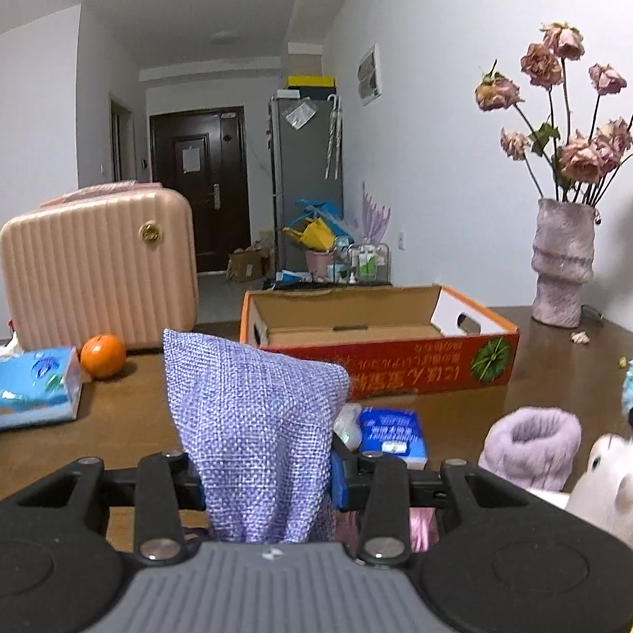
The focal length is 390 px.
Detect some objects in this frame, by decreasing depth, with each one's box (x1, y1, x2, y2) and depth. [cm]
gray refrigerator: [270, 98, 343, 271], 281.6 cm
dried pink flower: [500, 128, 530, 161], 54.7 cm
pink textured vase: [531, 199, 596, 328], 54.2 cm
orange fruit: [80, 334, 126, 380], 47.0 cm
red cardboard box: [241, 285, 519, 399], 38.4 cm
dried pink flower: [475, 72, 523, 111], 36.6 cm
blue tissue pack: [359, 407, 428, 469], 30.7 cm
purple fuzzy scrunchie: [479, 407, 582, 491], 23.0 cm

